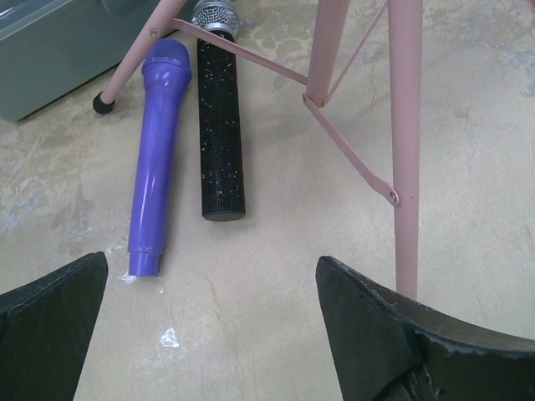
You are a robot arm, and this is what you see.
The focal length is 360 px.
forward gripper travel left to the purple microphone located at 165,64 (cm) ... 24.9
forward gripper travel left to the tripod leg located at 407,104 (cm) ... 7.1
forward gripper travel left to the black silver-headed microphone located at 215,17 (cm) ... 29.3
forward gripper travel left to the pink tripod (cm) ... 5.8
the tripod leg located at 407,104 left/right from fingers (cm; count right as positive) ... 9.4
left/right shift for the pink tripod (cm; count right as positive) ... 10.4
